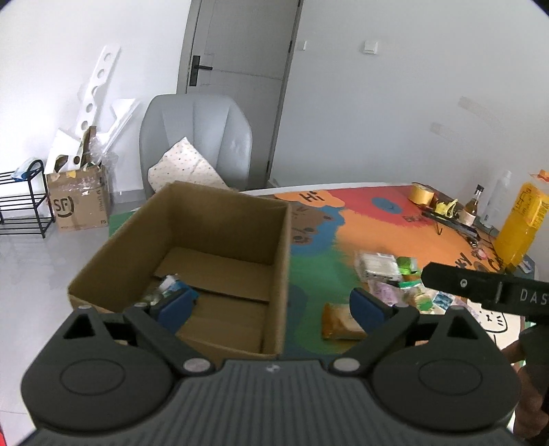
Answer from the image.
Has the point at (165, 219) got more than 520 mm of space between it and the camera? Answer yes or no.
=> No.
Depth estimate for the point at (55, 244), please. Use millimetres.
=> 1210 mm, roughly.
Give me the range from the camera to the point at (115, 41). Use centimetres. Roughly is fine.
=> Somewhere near 109 cm.
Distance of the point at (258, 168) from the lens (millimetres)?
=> I'd estimate 2266 mm.
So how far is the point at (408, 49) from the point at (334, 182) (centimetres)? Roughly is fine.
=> The distance is about 98 cm.
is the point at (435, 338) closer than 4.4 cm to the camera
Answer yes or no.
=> No.
